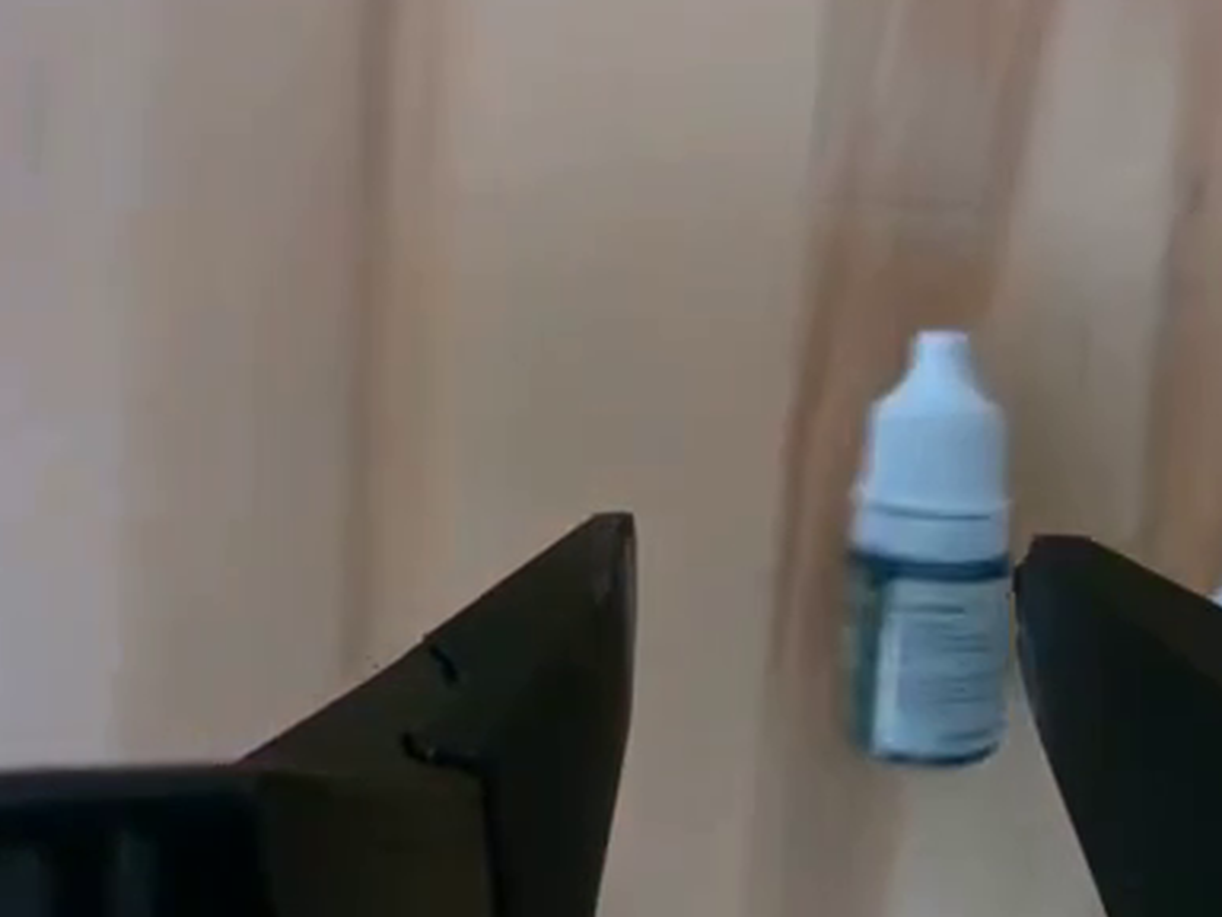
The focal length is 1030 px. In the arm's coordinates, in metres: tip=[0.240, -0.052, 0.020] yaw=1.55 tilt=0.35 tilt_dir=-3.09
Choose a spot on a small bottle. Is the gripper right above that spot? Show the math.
Small bottle: at (934, 561)
Spot straight below the gripper: (834, 551)
Error right in the picture ≈ 0.010 m
Error up in the picture ≈ -0.001 m
Picture right, in the arm's axes = (cos(yaw), sin(yaw)) = (cos(1.55), sin(1.55)) = (0.021, 1.000)
Picture up, in the arm's axes = (-sin(yaw), cos(yaw)) = (-1.000, 0.021)
Move = error right × picture right + error up × picture up = 0.010 × (0.021, 1.000) + (-0.001) × (-1.000, 0.021) = (0.001, 0.010) m
Goal = tip + move = (0.240, -0.052) + (0.001, 0.010) = (0.241, -0.042) m
Distance to move = √(0.001² + 0.010²) = 0.010 m
Lined up (within 0.02 m)? 0.010 < 0.02, so yes
